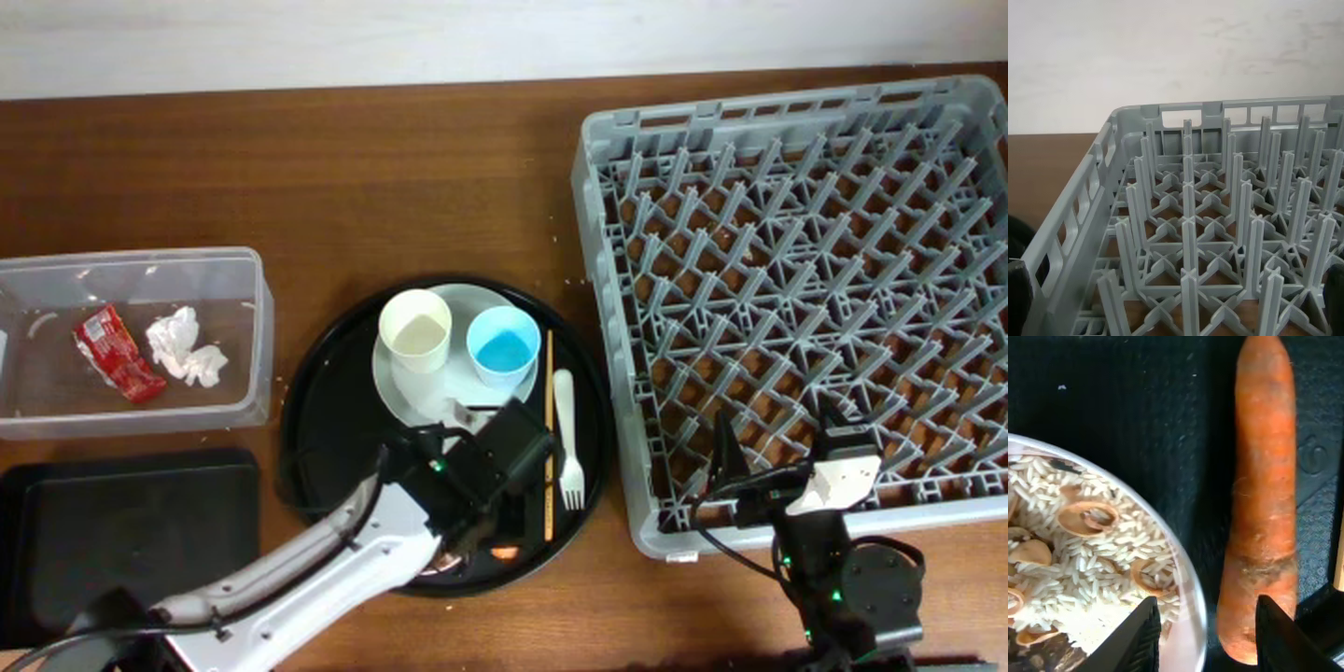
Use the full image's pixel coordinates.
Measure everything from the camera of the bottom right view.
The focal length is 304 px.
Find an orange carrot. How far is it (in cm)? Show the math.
Pixel: (1261, 495)
Opposite edges: (1233, 498), (1296, 503)
Size in pixels = √((1296 − 1233)² + (503 − 498)²) = 63 px
True size ≈ 2.3 cm
Distance from the camera = focal length × true size / size in pixels = 304 × 2.3 / 63 = 11.1 cm
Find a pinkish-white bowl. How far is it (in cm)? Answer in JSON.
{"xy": [1191, 615], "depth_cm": 10.2}
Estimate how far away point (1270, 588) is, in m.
0.11
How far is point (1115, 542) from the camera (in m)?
0.10
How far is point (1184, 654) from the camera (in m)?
0.10
